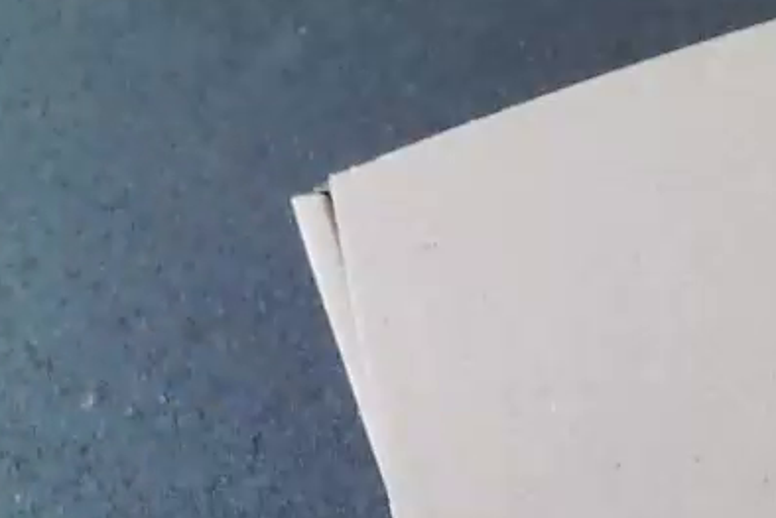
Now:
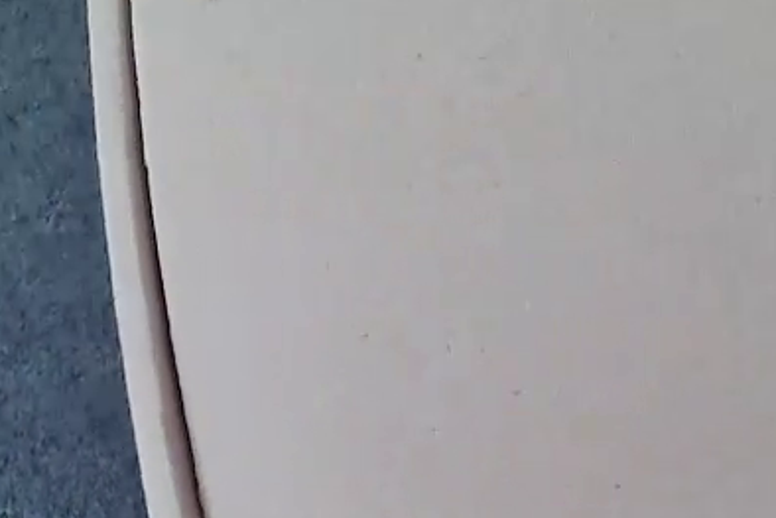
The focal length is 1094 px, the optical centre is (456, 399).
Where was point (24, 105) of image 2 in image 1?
[128, 305]
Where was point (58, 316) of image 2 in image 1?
[176, 500]
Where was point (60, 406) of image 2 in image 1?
out of view
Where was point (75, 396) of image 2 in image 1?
out of view
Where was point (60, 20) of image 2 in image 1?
[157, 225]
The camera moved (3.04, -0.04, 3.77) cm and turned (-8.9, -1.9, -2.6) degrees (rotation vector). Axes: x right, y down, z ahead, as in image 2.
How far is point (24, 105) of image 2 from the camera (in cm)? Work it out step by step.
Match in image 1: (128, 305)
Lens distortion: too large to triangulate
Depth ≈ 24.7 cm
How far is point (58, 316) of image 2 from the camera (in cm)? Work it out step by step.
Match in image 1: (176, 500)
Lens distortion: too large to triangulate
Depth ≈ 24.3 cm
